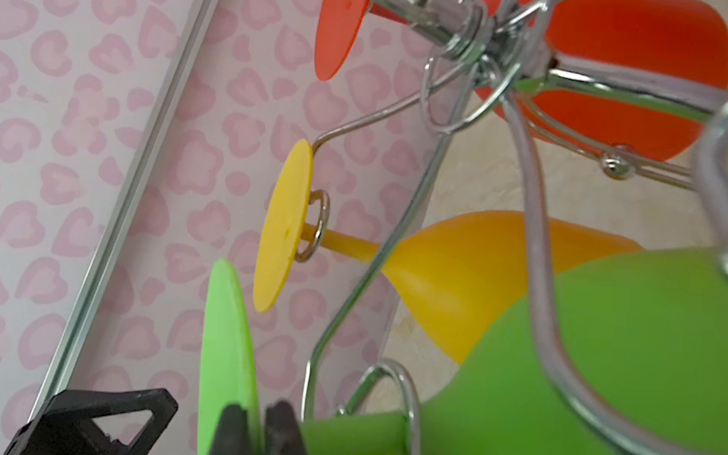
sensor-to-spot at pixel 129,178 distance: 26 inches
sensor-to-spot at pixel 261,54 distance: 30 inches
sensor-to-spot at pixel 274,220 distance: 10 inches
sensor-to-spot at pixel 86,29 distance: 25 inches
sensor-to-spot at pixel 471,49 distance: 6 inches
